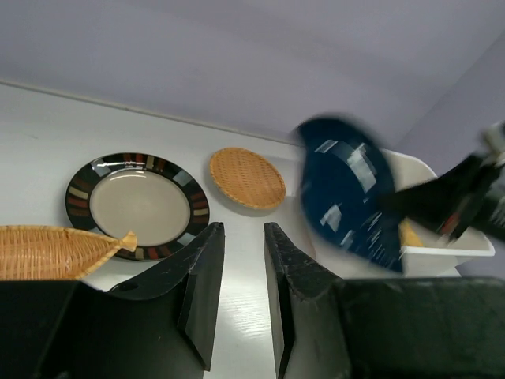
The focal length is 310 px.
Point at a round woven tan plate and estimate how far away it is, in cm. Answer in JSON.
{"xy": [242, 174], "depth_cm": 67.2}
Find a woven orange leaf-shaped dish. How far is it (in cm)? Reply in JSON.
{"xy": [34, 252], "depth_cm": 38.1}
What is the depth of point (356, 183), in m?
0.37
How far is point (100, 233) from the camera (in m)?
0.43
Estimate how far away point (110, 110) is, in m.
0.64
